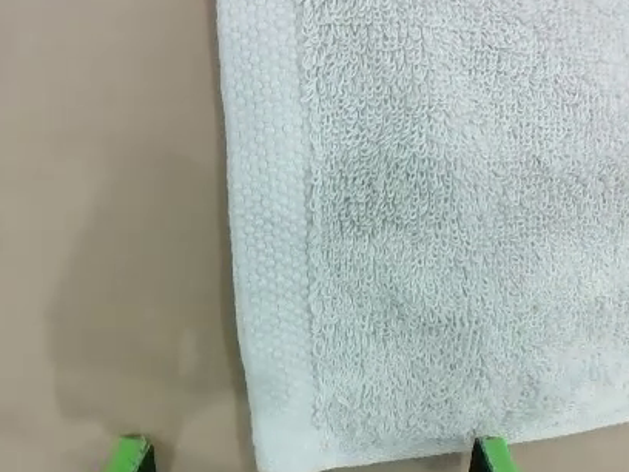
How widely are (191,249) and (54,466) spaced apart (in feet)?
0.24

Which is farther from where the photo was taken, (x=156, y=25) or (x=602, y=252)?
(x=602, y=252)

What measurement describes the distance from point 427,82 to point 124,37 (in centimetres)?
6.8

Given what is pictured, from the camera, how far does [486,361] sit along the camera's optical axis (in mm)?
139

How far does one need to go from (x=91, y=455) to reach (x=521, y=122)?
0.14 meters

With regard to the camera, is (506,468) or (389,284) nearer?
(506,468)

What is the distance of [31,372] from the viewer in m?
0.13

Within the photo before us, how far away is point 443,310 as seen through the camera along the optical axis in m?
0.13

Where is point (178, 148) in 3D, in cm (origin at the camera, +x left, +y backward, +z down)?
(3.0, -12.0, -1.9)

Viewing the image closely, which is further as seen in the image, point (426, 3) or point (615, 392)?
point (615, 392)

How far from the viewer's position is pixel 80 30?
0.11 meters

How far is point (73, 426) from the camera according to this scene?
13.1 centimetres

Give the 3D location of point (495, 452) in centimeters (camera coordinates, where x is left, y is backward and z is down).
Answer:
(-4.2, -11.7, 4.9)

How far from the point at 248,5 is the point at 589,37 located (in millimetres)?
83

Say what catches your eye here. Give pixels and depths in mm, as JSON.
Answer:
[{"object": "towel", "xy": [483, 170], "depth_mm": 128}]

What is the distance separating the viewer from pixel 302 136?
0.400ft

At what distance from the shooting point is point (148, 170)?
120mm

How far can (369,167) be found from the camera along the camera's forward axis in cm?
12.5
